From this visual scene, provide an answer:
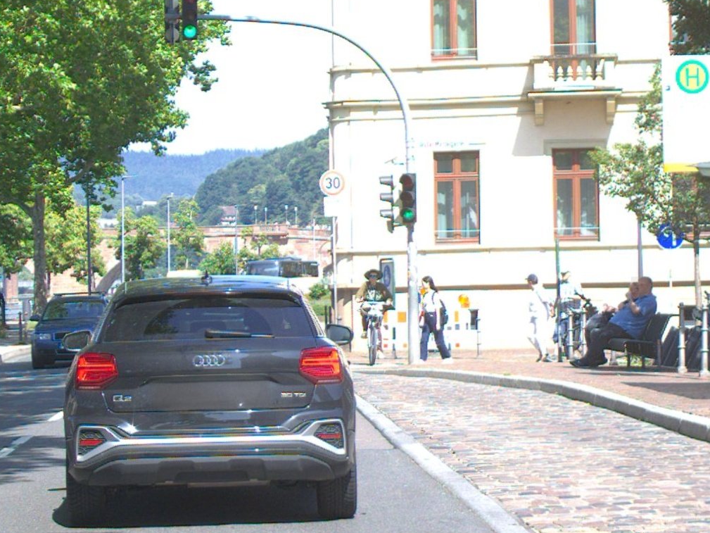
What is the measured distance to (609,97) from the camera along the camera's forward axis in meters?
54.8

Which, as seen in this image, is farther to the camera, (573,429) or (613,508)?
(573,429)

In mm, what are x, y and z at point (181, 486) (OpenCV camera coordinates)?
(-987, 1240, 13673)

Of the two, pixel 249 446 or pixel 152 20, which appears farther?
pixel 152 20

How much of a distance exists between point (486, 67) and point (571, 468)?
37.7m

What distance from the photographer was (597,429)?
22.0 meters

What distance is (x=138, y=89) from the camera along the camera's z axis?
58.8m

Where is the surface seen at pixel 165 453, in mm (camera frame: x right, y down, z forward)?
(-1080, 1055, 13677)

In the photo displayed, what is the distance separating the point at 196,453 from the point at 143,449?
1.03ft

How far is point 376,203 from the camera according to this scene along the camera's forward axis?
55239 millimetres

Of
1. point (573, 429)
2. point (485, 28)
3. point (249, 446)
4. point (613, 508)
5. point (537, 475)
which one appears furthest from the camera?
point (485, 28)

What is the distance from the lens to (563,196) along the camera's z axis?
54.9 m

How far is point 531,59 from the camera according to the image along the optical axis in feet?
180

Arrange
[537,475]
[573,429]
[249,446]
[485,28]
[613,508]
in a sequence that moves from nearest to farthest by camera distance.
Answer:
[249,446] → [613,508] → [537,475] → [573,429] → [485,28]

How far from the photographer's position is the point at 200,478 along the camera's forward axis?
44.9 feet

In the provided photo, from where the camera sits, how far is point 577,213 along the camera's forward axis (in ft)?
180

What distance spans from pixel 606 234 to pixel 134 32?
13052 mm

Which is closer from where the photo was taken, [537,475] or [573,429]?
[537,475]

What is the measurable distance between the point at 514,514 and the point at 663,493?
1627 mm

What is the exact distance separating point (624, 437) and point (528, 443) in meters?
1.04

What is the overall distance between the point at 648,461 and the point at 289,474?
5.21 meters

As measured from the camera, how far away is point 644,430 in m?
21.6

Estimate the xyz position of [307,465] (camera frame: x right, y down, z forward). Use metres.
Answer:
(-0.27, 1.12, 13.69)
